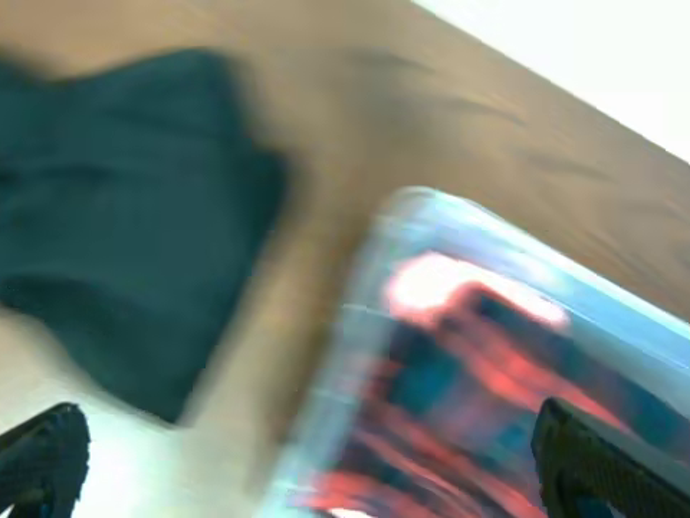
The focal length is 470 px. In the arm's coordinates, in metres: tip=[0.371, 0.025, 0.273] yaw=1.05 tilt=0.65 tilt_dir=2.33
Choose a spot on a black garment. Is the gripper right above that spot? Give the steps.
Black garment: pixel (53, 216)
Spot straight below the gripper: (219, 359)
Gap right in the picture: about -0.116 m
Gap up in the picture: about 0.095 m
Picture right, in the arm's axes = (cos(yaw), sin(yaw)) = (cos(1.05), sin(1.05)) = (0.498, 0.867)
Picture up, in the arm's axes = (-sin(yaw), cos(yaw)) = (-0.867, 0.498)
Move = gap right * picture right + gap up * picture up = -0.116 * (0.498, 0.867) + 0.095 * (-0.867, 0.498) = (-0.140, -0.053) m
Target = tip + move = (0.371, 0.025) + (-0.140, -0.053) = (0.231, -0.028) m
Distance to move = sqrt((-0.140)^2 + (-0.053)^2) = 0.150 m
Lined up (within 0.02 m)? 0.150 >= 0.02, so no
